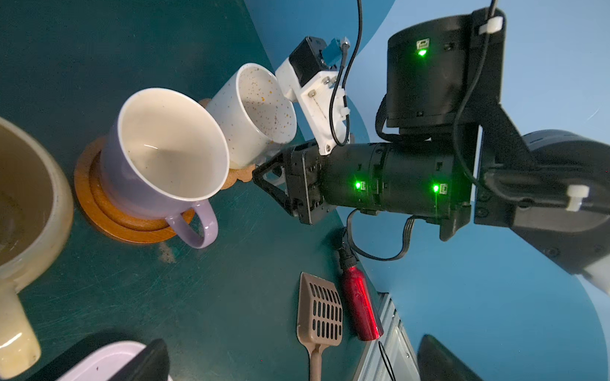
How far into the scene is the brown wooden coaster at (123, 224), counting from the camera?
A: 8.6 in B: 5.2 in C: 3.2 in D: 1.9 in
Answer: A
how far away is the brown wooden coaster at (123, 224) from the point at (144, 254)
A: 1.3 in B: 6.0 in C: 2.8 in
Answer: A
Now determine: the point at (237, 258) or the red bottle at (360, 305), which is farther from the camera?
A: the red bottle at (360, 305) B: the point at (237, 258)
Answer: A
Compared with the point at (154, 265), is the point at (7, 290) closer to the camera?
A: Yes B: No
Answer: A
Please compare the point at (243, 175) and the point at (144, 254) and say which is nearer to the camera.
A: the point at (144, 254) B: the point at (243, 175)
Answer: A
